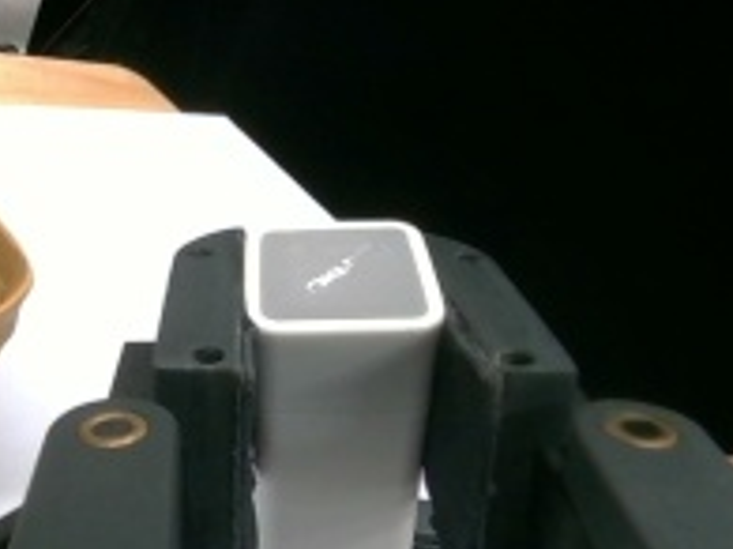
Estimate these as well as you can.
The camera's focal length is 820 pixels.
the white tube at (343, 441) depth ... 94 mm.
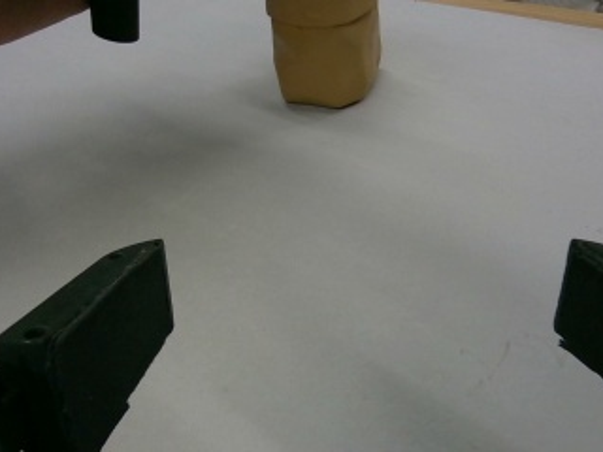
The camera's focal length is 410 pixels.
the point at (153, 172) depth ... 251 mm.
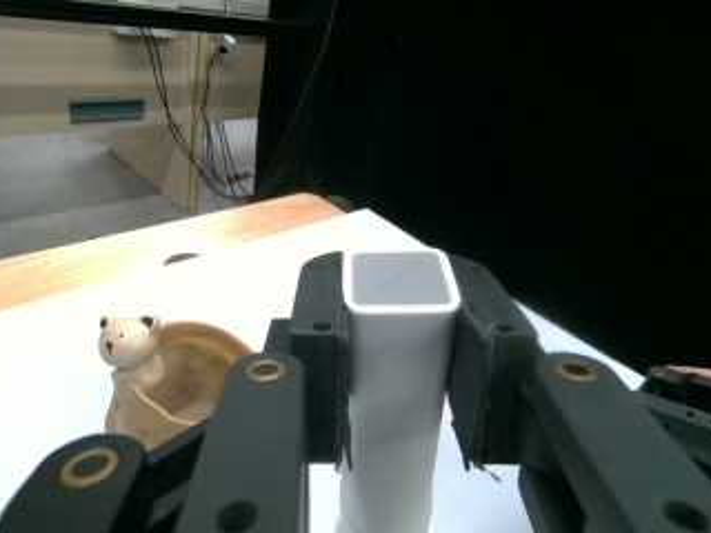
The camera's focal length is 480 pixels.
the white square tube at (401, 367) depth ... 92 mm.
